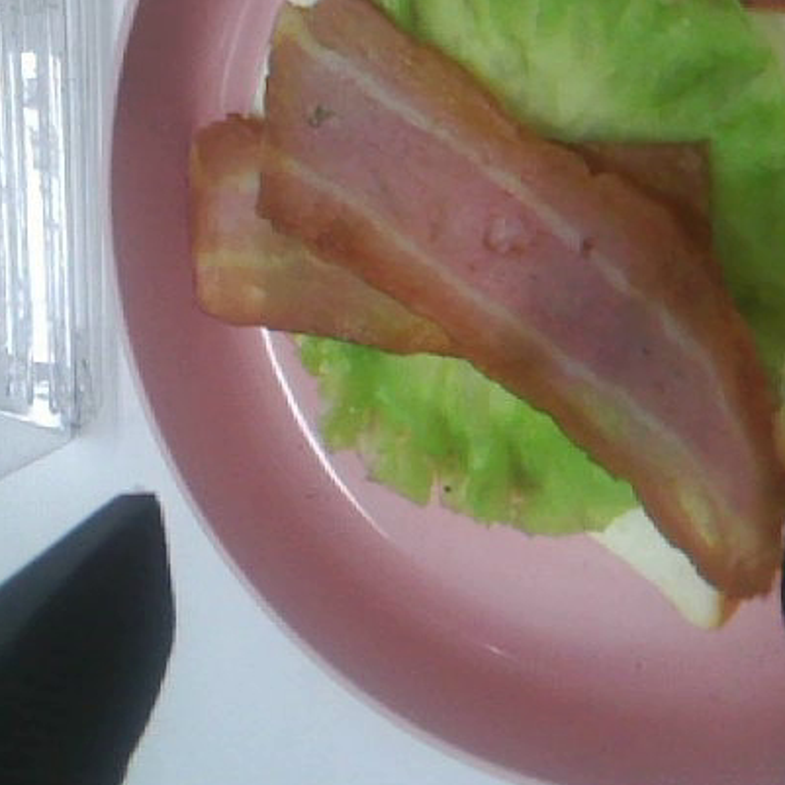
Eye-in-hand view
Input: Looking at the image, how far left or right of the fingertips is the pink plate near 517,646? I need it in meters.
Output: right 0.014
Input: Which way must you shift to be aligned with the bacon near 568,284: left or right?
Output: right
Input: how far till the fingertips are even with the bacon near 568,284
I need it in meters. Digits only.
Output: 0.054
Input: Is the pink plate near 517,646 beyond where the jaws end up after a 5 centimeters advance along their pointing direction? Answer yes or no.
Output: Yes
